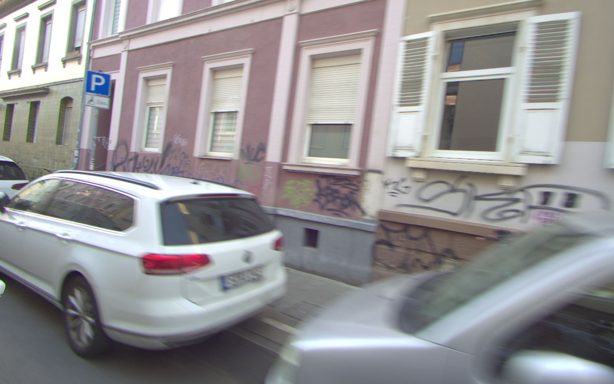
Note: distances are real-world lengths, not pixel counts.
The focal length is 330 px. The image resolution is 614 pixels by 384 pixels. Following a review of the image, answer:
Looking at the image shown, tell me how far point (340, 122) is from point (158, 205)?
397cm

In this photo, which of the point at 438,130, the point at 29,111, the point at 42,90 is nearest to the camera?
the point at 438,130

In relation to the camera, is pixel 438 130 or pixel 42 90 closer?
pixel 438 130

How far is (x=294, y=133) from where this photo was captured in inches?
247

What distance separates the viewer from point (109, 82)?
6.53 metres

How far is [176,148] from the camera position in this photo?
805 centimetres

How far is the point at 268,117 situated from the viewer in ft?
21.5

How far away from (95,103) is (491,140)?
10.6 m

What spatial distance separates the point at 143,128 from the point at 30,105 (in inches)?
309

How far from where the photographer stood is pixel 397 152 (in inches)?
200

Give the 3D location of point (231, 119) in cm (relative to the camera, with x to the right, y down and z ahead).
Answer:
(-172, -158, 756)

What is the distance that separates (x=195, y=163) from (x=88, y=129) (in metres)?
5.50

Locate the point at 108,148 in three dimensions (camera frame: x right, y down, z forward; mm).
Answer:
(-5871, -1227, 9881)

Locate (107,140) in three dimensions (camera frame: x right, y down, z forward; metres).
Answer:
(-6.67, -1.64, 11.16)

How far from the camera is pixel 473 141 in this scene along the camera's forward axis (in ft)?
34.6

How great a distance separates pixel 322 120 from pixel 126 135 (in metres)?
6.24

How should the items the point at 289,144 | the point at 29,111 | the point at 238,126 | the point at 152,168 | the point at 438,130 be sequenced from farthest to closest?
the point at 29,111, the point at 152,168, the point at 238,126, the point at 289,144, the point at 438,130

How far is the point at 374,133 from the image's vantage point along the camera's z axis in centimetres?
537

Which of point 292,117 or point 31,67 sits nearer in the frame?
point 292,117

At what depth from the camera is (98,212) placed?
9.55ft

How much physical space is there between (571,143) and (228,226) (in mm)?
4173

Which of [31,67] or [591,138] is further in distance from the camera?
[31,67]

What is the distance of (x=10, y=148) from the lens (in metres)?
14.2
